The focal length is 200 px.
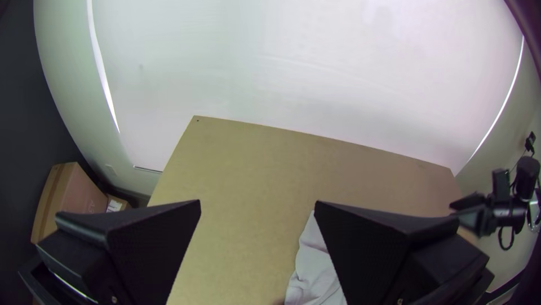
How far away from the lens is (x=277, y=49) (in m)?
0.455

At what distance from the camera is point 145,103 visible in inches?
23.67

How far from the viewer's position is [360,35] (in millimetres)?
388

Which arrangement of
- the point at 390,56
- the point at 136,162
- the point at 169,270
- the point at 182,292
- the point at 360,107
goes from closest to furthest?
the point at 169,270 < the point at 182,292 < the point at 390,56 < the point at 360,107 < the point at 136,162

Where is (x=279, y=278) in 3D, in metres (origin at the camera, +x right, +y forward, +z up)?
(0.041, 0.322, -0.240)

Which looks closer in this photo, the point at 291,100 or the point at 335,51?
the point at 335,51

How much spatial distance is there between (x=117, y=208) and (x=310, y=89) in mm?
1241

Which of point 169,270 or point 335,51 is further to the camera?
point 335,51

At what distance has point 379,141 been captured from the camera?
63.1cm

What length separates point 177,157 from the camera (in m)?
0.495

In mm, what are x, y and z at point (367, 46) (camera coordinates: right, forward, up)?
(296, 406, 294)

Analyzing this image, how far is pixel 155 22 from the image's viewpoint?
1.292 ft

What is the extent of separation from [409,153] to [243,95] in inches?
28.36

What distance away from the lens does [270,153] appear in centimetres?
54.3

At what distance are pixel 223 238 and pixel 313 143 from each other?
0.388 meters

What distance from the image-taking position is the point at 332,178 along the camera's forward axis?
0.509m

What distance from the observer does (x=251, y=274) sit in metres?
0.325

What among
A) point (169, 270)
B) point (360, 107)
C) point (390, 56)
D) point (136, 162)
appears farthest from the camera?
point (136, 162)

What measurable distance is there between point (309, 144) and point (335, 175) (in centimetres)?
13.0

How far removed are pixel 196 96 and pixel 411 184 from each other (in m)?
0.788

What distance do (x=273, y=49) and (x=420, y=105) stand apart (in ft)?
1.776

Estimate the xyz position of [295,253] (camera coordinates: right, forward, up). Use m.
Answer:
(0.076, 0.362, -0.203)

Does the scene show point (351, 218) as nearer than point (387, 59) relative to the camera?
Yes
